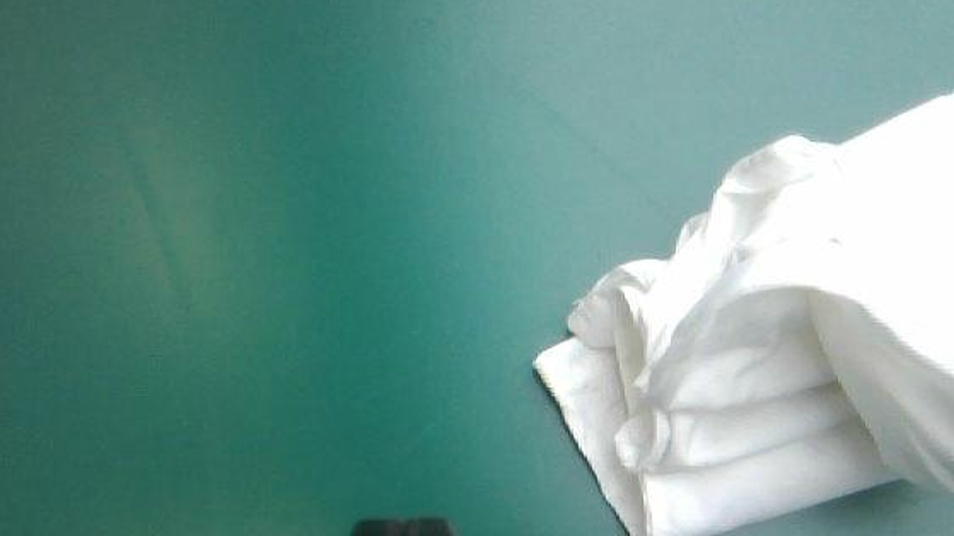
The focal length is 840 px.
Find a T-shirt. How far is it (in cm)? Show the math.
Position in the image: (767, 381)
Edge pixels: (732, 168), (802, 508)
Size in pixels = sqrt((802 - 732)^2 + (508 - 168)^2) = 347 px
Actual size ≈ 13.6 cm
Depth = focal length * actual size / size in pixels = 840 * 13.6 / 347 = 32.9 cm
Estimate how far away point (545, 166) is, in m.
0.390
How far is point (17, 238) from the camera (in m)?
0.432
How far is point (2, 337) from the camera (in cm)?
42.1
